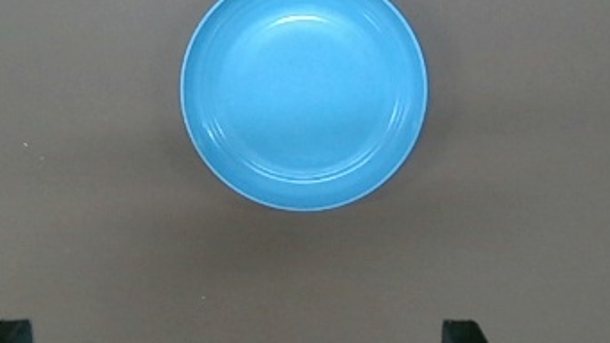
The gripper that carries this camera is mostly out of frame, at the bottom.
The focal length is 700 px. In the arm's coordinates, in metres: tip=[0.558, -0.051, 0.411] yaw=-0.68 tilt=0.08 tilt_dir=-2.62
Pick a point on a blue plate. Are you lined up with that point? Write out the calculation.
Blue plate: pixel (303, 66)
Where the gripper would land: (284, 70)
Gap right in the image ≈ 0.015 m
Gap up in the image ≈ 0.003 m
Image right, in the arm's axes = (cos(yaw), sin(yaw)) = (cos(-0.68), sin(-0.68)) = (0.778, -0.629)
Image up, in the arm's axes = (-sin(yaw), cos(yaw)) = (0.629, 0.778)
Move = gap right × image right + gap up × image up = 0.015 × (0.778, -0.629) + 0.003 × (0.629, 0.778) = (0.014, -0.007) m
Target = tip + move = (0.558, -0.051) + (0.014, -0.007) = (0.572, -0.058) m
Distance to move = √(0.014² + (-0.007)²) = 0.016 m
Lined up (within 0.02 m)? 0.016 < 0.02, so yes
